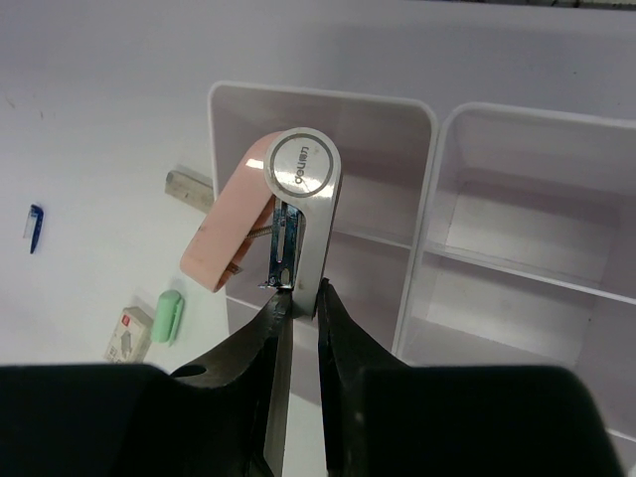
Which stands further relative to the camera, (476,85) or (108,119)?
(108,119)

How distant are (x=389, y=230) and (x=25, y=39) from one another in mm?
443

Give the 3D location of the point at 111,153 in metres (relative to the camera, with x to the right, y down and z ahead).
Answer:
(-0.194, -0.082, 0.364)

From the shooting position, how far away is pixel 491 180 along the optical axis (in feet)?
0.762

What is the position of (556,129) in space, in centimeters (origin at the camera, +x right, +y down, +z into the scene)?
(7.2, -3.4, 11.9)

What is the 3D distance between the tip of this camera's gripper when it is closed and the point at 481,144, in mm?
90

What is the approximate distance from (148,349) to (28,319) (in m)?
0.170

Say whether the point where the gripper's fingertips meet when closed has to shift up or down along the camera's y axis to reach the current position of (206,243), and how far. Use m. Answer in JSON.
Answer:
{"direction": "up", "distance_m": 0.018}

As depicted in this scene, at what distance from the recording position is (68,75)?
389 mm

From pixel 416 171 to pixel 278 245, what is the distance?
142mm

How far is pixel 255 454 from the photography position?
0.067m

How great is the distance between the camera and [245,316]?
0.722 ft

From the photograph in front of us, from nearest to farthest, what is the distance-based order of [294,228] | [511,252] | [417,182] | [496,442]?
[496,442], [294,228], [511,252], [417,182]

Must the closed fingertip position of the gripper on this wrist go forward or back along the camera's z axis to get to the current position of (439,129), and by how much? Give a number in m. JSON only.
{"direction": "back", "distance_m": 0.023}

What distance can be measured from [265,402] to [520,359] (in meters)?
0.203

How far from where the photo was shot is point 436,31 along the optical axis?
0.253 metres

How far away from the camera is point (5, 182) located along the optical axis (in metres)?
0.427

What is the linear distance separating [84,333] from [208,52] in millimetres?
286

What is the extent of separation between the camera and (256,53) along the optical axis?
304 mm

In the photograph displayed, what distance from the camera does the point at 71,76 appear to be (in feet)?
1.270

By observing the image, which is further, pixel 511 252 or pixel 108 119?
pixel 108 119

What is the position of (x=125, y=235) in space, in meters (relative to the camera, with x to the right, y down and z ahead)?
(-0.177, -0.006, 0.357)

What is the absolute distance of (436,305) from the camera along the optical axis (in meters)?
0.248

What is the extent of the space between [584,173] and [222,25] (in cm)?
28.7

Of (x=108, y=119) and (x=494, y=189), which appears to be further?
(x=108, y=119)

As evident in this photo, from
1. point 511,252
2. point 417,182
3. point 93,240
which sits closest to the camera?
point 511,252

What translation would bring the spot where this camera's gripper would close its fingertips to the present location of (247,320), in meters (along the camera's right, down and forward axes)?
(-0.036, 0.025, 0.073)
